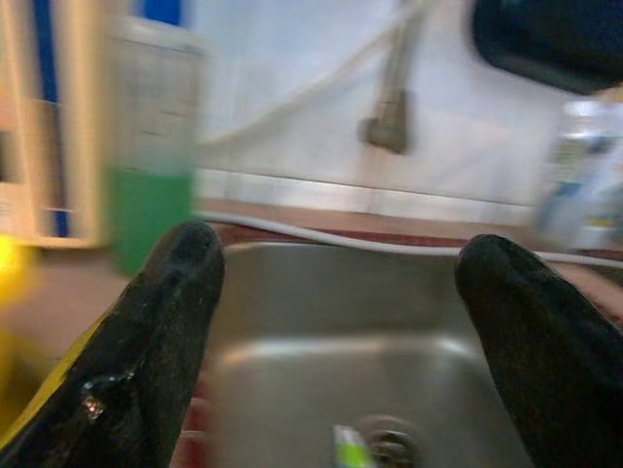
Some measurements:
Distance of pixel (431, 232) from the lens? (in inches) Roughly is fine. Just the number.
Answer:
20
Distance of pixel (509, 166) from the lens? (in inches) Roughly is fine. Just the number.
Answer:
22
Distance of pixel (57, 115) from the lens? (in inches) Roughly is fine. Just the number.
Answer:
9
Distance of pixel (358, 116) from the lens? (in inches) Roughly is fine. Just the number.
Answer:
18
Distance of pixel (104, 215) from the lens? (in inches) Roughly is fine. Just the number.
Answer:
11
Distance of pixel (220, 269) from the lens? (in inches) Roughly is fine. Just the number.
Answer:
4
